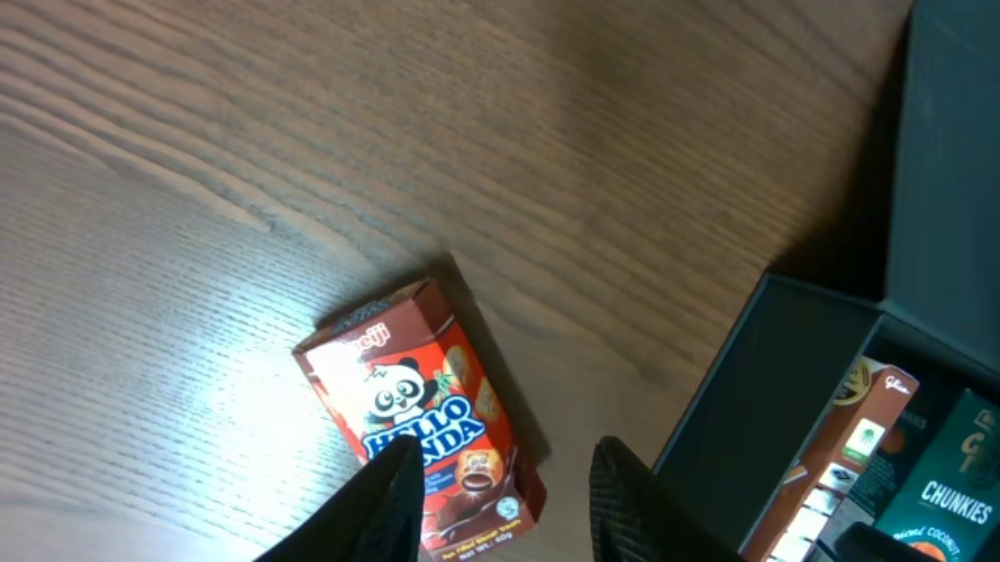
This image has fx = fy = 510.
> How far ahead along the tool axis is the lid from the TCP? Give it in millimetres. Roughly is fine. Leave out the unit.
142
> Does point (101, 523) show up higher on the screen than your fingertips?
no
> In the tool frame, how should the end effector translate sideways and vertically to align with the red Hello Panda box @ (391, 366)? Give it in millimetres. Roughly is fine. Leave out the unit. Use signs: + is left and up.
(52, -69)
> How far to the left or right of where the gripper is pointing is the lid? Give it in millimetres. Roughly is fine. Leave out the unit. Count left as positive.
-207
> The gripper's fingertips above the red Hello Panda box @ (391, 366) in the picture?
no
